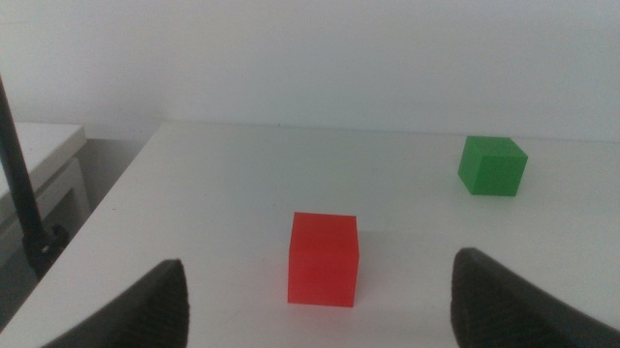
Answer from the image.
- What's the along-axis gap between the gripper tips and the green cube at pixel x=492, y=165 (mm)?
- 353 mm
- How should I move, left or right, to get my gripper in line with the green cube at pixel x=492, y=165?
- right
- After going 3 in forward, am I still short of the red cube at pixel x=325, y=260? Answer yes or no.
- yes
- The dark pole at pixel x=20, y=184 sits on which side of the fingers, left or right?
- left
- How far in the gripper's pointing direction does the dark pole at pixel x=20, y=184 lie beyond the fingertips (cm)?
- 29.7 cm
